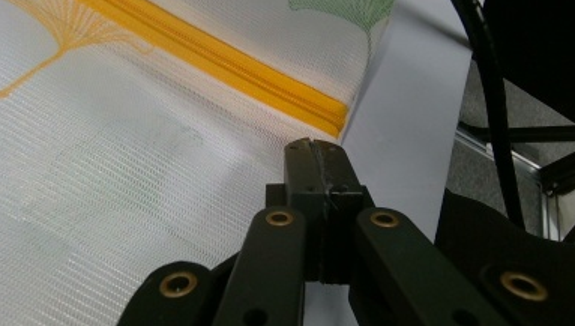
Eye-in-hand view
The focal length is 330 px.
pixel (445, 280)-pixel (176, 84) closer to camera	Pixel (445, 280)
depth excess of pixel (536, 169) over pixel (152, 8)	935 millimetres
camera range to pixel (242, 194)	104 millimetres
pixel (200, 101) depth (from camera)	114 millimetres
depth of pixel (440, 60)	164 millimetres
Distance (pixel (440, 60), pixel (242, 194))	125 millimetres
